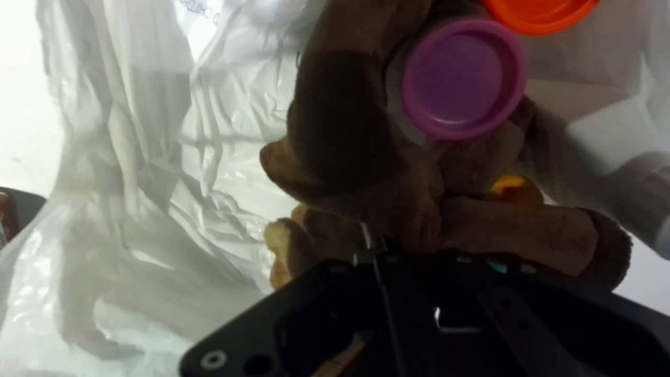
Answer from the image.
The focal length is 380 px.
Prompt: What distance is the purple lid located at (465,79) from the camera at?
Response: 16.3 cm, roughly.

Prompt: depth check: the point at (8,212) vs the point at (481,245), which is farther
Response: The point at (8,212) is deeper.

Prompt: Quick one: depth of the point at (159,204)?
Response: Close to 21.0 cm.

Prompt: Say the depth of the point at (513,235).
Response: Estimated at 13.0 cm.

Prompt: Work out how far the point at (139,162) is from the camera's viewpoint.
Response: Depth: 19.7 cm.

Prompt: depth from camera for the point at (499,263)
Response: Its depth is about 12.3 cm.

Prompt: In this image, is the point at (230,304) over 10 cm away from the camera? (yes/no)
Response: yes

